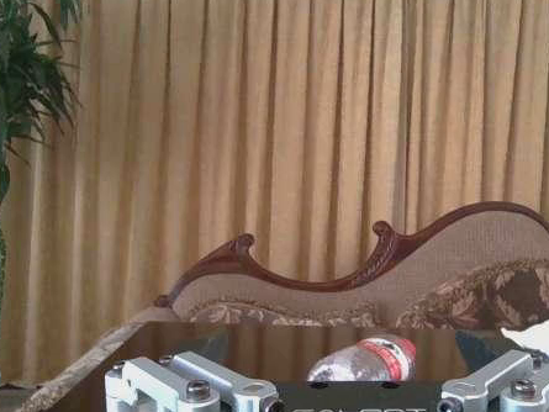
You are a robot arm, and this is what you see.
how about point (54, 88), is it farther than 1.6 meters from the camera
Yes

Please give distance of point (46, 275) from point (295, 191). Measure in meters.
1.31

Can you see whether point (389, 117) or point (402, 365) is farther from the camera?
point (389, 117)

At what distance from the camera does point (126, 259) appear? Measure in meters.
2.56

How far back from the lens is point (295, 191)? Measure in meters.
2.52

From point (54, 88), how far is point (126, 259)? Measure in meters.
0.93

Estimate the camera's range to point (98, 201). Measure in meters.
2.53

